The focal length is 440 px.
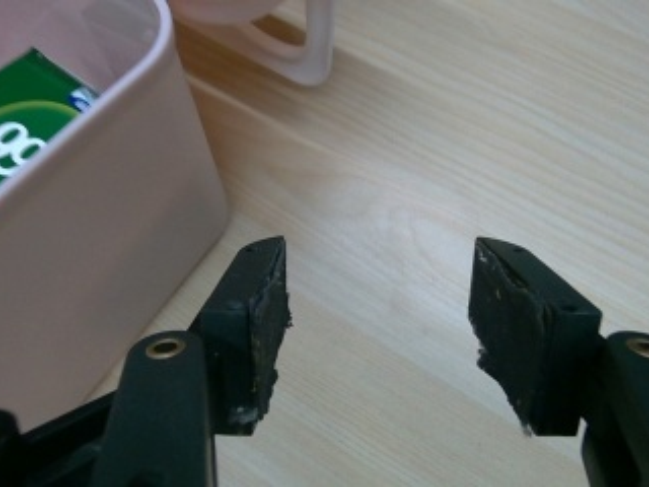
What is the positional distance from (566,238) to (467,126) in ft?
0.296

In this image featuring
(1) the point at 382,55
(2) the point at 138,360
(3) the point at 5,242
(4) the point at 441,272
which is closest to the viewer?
(2) the point at 138,360

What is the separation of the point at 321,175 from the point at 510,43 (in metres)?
0.172

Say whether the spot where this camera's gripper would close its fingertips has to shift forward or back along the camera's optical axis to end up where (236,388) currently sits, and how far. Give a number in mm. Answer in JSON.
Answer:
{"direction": "back", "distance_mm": 34}

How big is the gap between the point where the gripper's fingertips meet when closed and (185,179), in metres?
0.100

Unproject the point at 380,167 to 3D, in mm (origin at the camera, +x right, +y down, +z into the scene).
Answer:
(33, -45, 261)

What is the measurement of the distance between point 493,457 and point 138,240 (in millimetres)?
183

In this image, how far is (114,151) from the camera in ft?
0.440

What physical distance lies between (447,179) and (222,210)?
131 mm

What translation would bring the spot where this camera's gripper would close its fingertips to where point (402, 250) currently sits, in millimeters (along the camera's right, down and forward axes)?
(30, -3, 129)

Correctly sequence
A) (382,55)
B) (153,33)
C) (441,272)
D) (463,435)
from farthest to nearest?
1. (382,55)
2. (441,272)
3. (463,435)
4. (153,33)

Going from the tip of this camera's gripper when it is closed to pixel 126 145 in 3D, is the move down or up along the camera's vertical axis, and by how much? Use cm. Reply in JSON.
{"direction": "up", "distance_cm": 3.7}

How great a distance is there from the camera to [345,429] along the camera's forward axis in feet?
0.673

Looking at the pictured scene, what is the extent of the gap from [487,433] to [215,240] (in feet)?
0.545

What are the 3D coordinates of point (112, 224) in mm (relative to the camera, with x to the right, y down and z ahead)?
(-72, -7, 152)

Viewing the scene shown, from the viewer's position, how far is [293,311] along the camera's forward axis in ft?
0.744

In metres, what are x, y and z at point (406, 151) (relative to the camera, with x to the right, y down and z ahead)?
(0.050, -0.056, 0.266)

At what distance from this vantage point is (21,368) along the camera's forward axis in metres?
0.151

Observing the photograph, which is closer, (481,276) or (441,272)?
(481,276)

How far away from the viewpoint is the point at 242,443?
203 millimetres

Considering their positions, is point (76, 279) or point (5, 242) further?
point (76, 279)

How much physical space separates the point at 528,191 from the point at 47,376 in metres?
0.254

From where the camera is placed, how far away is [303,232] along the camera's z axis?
244mm

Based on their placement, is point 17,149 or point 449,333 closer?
point 17,149

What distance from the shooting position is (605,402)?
0.064 meters

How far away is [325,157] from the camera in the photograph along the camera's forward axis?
263mm

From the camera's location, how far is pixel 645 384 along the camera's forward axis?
0.058 m
